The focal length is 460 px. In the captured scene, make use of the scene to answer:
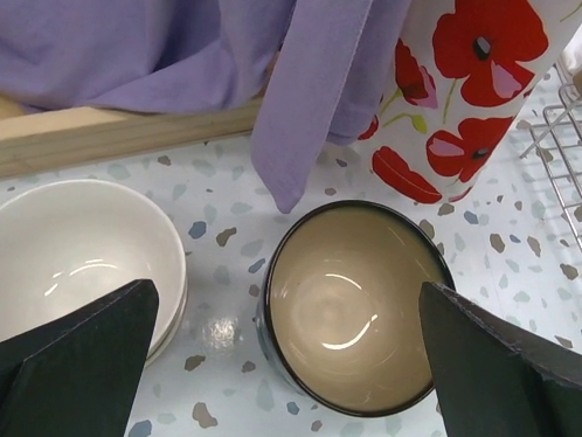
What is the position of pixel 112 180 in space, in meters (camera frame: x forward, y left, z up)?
(0.359, 0.138, 0.029)

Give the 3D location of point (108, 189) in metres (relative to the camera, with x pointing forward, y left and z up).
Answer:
(0.267, 0.105, 0.017)

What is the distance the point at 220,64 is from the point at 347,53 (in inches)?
6.36

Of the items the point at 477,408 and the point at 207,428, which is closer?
the point at 477,408

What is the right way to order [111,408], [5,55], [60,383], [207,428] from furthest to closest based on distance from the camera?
[5,55] → [207,428] → [111,408] → [60,383]

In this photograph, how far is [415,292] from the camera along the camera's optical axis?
0.965 ft

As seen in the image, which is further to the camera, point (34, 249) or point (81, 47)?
point (81, 47)

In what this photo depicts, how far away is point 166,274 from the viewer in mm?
271

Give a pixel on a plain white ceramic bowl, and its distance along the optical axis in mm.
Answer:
(61, 255), 285 mm

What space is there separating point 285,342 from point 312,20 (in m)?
0.19

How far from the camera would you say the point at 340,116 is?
0.27m

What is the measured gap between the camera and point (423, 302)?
14.3cm

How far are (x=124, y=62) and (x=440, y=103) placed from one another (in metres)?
0.22

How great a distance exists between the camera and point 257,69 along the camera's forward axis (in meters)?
0.25

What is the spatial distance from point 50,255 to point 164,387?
0.11m

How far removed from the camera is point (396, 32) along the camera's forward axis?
0.21 meters

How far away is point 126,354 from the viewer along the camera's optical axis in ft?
0.41

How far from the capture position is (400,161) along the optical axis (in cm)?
29.3
